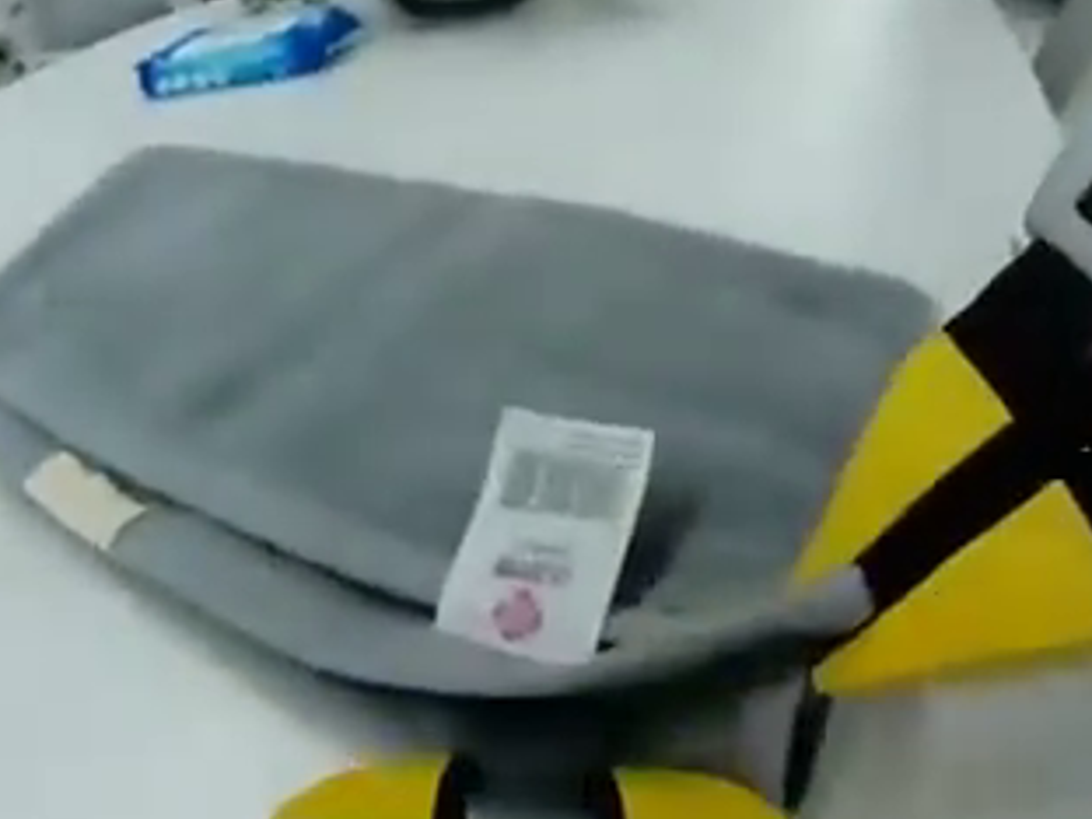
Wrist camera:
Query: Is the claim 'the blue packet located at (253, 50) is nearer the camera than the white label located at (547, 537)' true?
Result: No.
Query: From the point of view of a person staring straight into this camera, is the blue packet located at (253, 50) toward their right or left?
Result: Right.
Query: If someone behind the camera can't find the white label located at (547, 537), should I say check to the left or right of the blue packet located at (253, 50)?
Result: Right.
